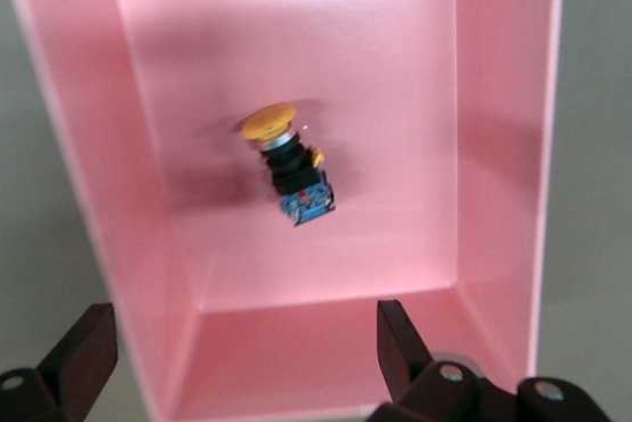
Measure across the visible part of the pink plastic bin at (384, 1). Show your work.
Actual size ~ 24.6 cm
Edges: (61, 145), (549, 145)
Size in the image = 549 - 61 = 488 px
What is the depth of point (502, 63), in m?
0.241
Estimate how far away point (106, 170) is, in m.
0.263
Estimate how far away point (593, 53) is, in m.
0.297
